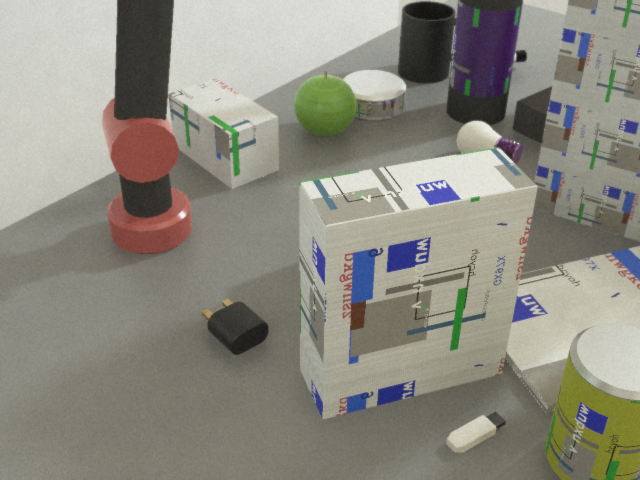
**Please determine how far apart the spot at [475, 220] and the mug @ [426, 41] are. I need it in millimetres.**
approx. 583 millimetres

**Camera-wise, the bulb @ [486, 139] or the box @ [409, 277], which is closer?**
the box

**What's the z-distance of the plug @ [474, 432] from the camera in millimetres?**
approx. 655 millimetres

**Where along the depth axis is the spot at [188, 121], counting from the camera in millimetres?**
approx. 968 millimetres

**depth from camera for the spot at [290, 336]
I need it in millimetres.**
approx. 754 millimetres

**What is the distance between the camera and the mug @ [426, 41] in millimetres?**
approx. 1131 millimetres

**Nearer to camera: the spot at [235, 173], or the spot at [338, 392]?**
the spot at [338, 392]

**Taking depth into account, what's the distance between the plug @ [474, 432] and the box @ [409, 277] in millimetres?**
approx. 138 millimetres

